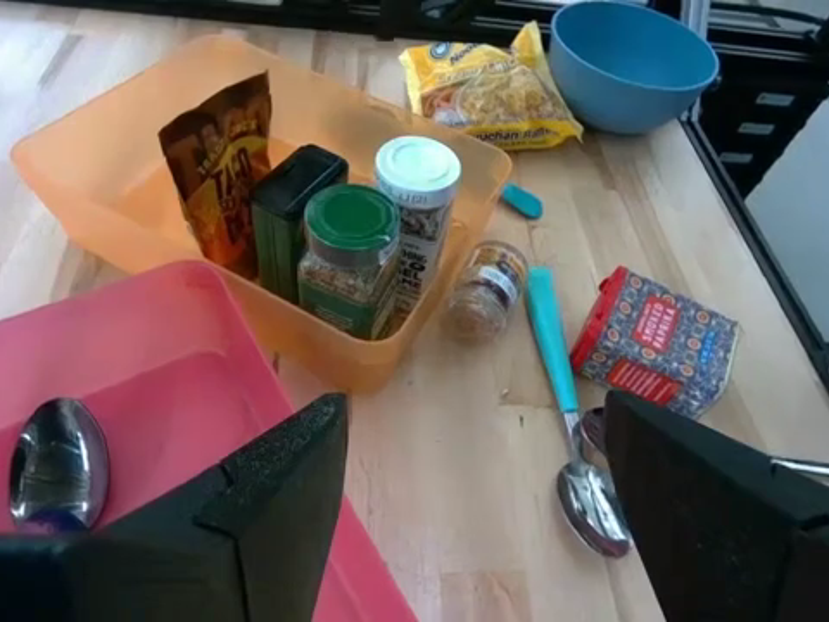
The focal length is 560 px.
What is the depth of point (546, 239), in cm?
42.7
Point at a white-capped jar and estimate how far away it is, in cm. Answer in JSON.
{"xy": [415, 161], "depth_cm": 29.1}
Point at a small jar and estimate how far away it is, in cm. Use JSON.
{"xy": [349, 260], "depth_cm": 25.5}
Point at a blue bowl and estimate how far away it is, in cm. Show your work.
Location: (622, 92)
Endpoints: (550, 63), (716, 74)
Apparent size = √((716 - 550)² + (74 - 63)²) = 166 px
Actual size ≈ 14.6 cm
Depth = focal length · actual size / apparent size = 560 · 14.6 / 166 = 49.3 cm
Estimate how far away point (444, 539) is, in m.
0.285
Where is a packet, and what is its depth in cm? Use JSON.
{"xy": [216, 137], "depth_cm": 29.0}
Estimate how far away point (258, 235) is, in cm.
31.8
